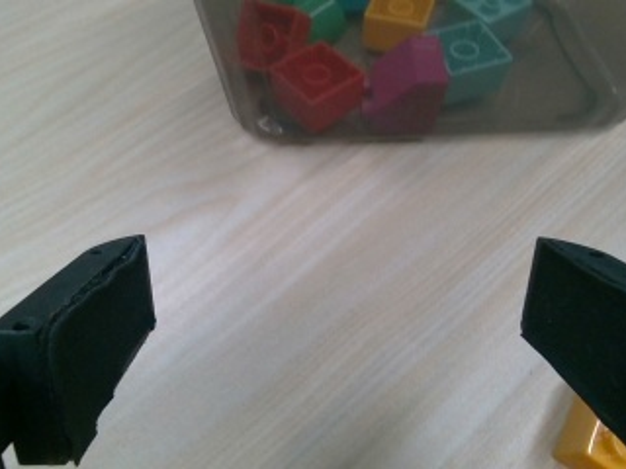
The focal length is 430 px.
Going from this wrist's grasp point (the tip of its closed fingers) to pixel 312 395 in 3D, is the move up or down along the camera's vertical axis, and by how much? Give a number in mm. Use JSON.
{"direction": "down", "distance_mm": 49}

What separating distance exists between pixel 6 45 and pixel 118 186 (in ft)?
0.495

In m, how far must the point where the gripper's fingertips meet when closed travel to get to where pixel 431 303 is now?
0.069

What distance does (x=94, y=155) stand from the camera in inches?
8.21

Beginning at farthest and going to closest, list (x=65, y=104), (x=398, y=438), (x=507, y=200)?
(x=65, y=104)
(x=507, y=200)
(x=398, y=438)

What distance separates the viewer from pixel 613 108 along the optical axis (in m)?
0.195

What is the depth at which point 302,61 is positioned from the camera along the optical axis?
0.538 ft

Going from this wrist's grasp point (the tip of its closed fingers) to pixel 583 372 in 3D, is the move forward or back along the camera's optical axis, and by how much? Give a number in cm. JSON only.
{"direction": "back", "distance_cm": 3.4}

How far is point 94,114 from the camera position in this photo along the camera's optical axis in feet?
0.735

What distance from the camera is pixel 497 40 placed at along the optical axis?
156 mm

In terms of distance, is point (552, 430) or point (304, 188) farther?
point (304, 188)

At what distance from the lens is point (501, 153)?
206 millimetres

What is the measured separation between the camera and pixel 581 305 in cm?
7.9

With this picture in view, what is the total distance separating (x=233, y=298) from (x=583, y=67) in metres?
0.166

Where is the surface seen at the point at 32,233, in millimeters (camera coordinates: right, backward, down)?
(-126, -185, 0)

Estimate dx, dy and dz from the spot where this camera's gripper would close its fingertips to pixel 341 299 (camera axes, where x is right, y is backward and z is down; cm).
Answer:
(0.5, -5.4, 1.8)

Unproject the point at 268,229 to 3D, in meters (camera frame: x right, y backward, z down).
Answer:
(-0.019, -0.185, -0.002)

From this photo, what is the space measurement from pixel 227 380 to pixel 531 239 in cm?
13.6

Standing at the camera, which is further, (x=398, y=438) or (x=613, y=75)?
(x=613, y=75)

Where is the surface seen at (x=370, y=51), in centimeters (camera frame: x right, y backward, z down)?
(2.2, -16.0, -6.9)

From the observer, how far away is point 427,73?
0.170m

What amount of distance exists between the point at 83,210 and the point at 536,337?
0.186 metres

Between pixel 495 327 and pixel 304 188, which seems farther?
pixel 304 188

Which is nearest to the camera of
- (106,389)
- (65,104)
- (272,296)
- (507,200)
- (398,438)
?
(106,389)

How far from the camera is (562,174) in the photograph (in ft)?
0.653

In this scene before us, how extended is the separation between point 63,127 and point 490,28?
207mm

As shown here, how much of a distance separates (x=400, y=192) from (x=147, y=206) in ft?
0.379
